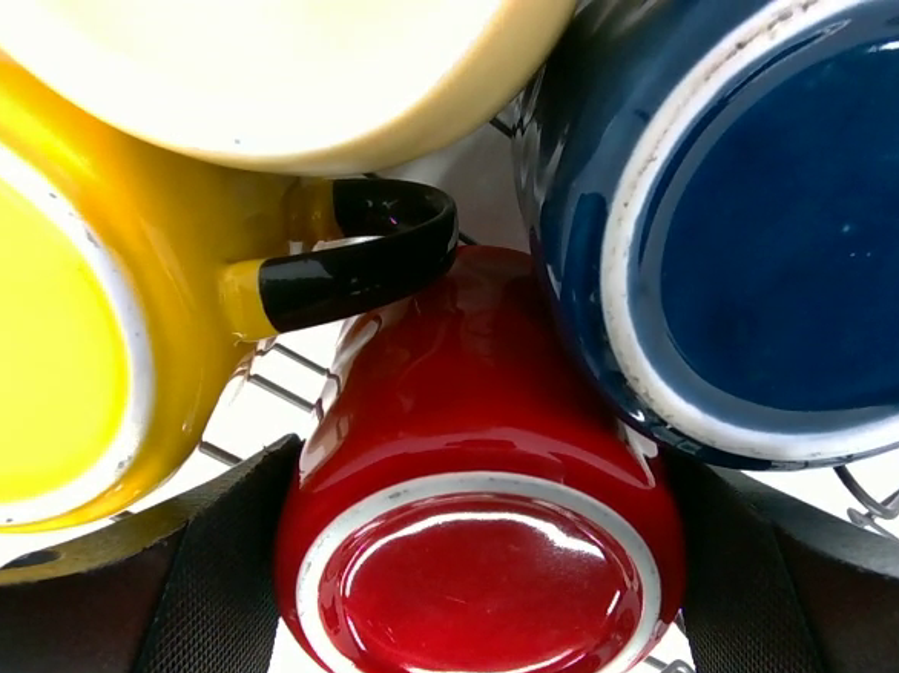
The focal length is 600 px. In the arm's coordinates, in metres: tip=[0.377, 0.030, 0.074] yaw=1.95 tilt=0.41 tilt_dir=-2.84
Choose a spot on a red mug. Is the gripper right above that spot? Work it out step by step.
Red mug: pixel (482, 552)
Where the gripper would land: (478, 444)
Error right in the picture ≈ 0.001 m
Error up in the picture ≈ 0.009 m, ignoring height (the point only appears below the landing spot because of the viewpoint)
Picture right, in the arm's axes = (cos(yaw), sin(yaw)) = (cos(1.95), sin(1.95)) = (-0.370, 0.929)
Picture up, in the arm's axes = (-sin(yaw), cos(yaw)) = (-0.929, -0.370)
Move = error right × picture right + error up × picture up = 0.001 × (-0.370, 0.929) + 0.009 × (-0.929, -0.370) = (-0.009, -0.002) m
Goal = tip + move = (0.377, 0.030) + (-0.009, -0.002) = (0.368, 0.028) m
Distance to move = √((-0.009)² + (-0.002)²) = 0.009 m
Lined up (within 0.02 m)? 0.009 < 0.02, so yes
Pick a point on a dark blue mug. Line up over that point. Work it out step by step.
Dark blue mug: pixel (741, 169)
Where the gripper would land: (478, 444)
Error right in the picture ≈ 0.034 m
Error up in the picture ≈ 0.072 m
Picture right, in the arm's axes = (cos(yaw), sin(yaw)) = (cos(1.95), sin(1.95)) = (-0.370, 0.929)
Picture up, in the arm's axes = (-sin(yaw), cos(yaw)) = (-0.929, -0.370)
Move = error right × picture right + error up × picture up = 0.034 × (-0.370, 0.929) + 0.072 × (-0.929, -0.370) = (-0.079, 0.005) m
Goal = tip + move = (0.377, 0.030) + (-0.079, 0.005) = (0.298, 0.035) m
Distance to move = √((-0.079)² + 0.005²) = 0.079 m
Lined up already (within 0.02 m)? 0.079 ≥ 0.02, so no
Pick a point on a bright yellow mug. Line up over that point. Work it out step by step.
Bright yellow mug: pixel (141, 261)
Where the gripper would land: (478, 444)
Error right in the picture ≈ -0.046 m
Error up in the picture ≈ 0.061 m
Picture right, in the arm's axes = (cos(yaw), sin(yaw)) = (cos(1.95), sin(1.95)) = (-0.370, 0.929)
Picture up, in the arm's axes = (-sin(yaw), cos(yaw)) = (-0.929, -0.370)
Move = error right × picture right + error up × picture up = -0.046 × (-0.370, 0.929) + 0.061 × (-0.929, -0.370) = (-0.040, -0.065) m
Goal = tip + move = (0.377, 0.030) + (-0.040, -0.065) = (0.337, -0.035) m
Distance to move = √((-0.040)² + (-0.065)²) = 0.076 m
Lined up already (within 0.02 m)? 0.076 ≥ 0.02, so no
